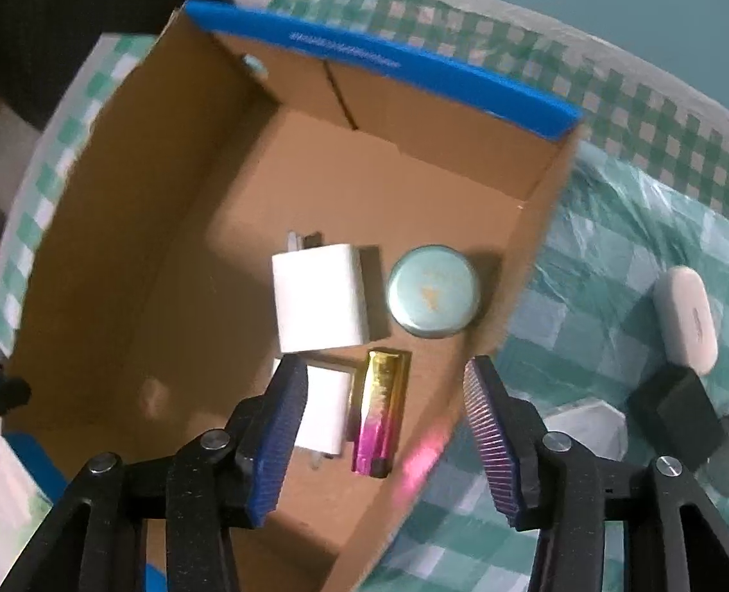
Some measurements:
Out of the pink-gold tube at column 378, row 411 and the teal tin at column 434, row 289, which one is the farther away? The pink-gold tube.
Length of the straight line joining pixel column 615, row 310 and the black block at column 672, row 416? 81 mm.
depth from camera for pixel column 72, row 193 174 mm.
